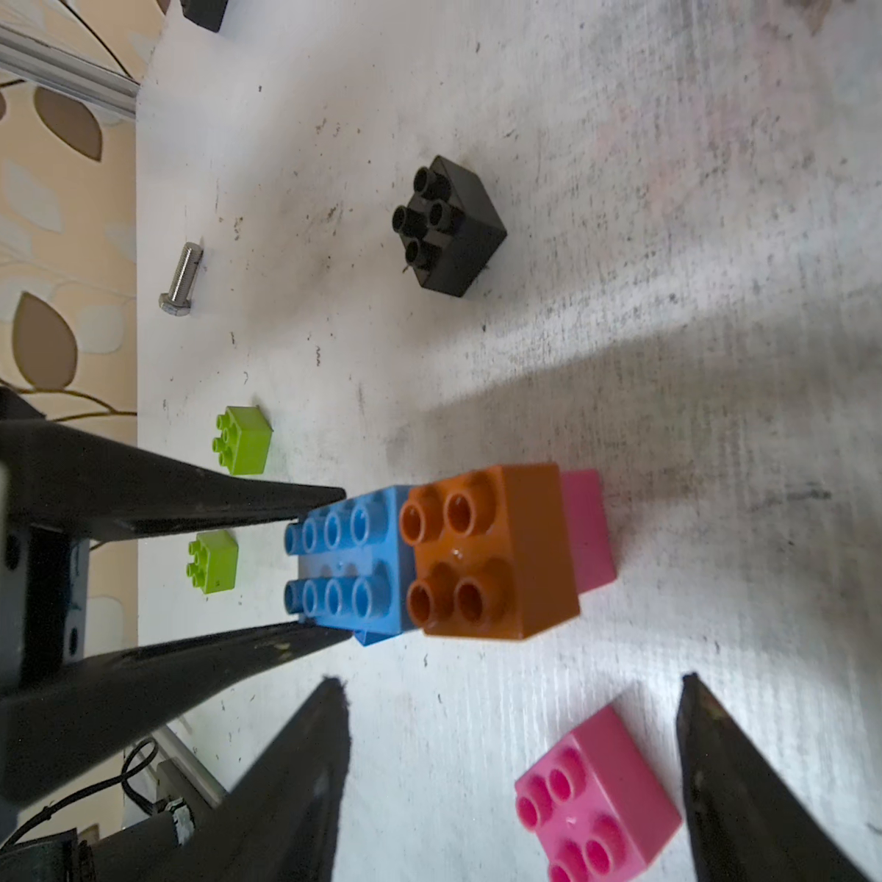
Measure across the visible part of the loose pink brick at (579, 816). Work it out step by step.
Physical size ≈ 3.6 cm
Opposite edges: (540, 842), (652, 771)
Size in pixels = √((652 - 540)² + (842 - 771)²) = 133 px
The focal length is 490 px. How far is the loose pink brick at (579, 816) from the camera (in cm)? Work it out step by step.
Depth = focal length · physical size / size in pixels = 490 · 3.6 / 133 = 13.3 cm
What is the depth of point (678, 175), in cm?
13.4
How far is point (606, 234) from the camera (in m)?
0.149
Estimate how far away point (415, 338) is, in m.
0.213
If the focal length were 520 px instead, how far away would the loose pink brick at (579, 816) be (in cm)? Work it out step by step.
Depth = focal length · physical size / size in pixels = 520 · 3.6 / 133 = 14.1 cm
